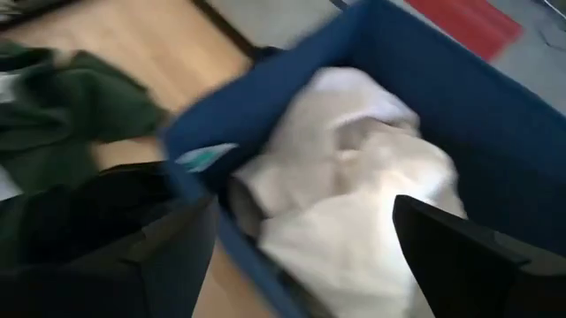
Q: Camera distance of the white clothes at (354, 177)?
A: around 288 mm
